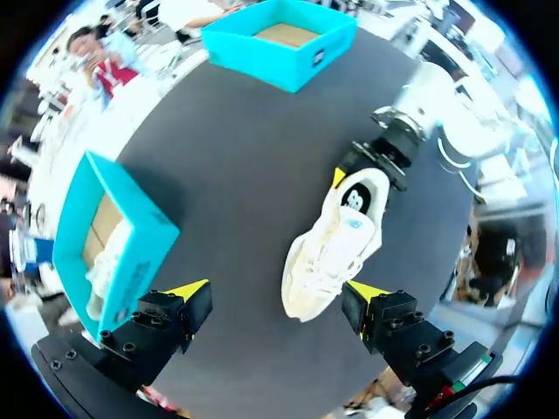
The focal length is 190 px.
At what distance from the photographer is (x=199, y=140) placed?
0.368 metres

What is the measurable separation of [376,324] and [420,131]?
0.343m

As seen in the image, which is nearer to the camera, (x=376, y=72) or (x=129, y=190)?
(x=129, y=190)

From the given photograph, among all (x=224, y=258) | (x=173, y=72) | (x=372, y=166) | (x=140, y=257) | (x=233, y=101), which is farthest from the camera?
(x=173, y=72)

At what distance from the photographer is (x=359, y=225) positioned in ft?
0.823

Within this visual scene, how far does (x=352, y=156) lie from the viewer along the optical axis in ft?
1.019

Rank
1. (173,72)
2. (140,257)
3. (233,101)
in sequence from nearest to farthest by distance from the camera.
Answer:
(140,257) → (233,101) → (173,72)

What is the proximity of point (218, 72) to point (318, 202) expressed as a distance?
45.4cm

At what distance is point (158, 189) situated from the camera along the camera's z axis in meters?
0.356

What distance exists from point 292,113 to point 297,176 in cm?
15.7

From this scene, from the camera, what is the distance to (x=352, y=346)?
1.054 ft

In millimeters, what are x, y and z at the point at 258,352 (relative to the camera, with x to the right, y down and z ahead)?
(-44, 304, 321)

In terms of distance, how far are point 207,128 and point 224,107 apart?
0.068 m

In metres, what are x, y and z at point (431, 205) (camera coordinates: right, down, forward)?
(0.398, -0.021, 0.356)

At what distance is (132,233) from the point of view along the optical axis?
206mm

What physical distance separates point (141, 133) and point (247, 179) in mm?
357

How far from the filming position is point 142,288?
1.006ft

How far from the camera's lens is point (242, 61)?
34.4 cm

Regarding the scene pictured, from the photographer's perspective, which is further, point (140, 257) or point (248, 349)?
point (248, 349)

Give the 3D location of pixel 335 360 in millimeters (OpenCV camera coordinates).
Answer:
(136, 347, 317)

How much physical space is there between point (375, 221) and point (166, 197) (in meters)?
0.413

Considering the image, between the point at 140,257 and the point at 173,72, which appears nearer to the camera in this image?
the point at 140,257

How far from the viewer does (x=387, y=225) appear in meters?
0.351
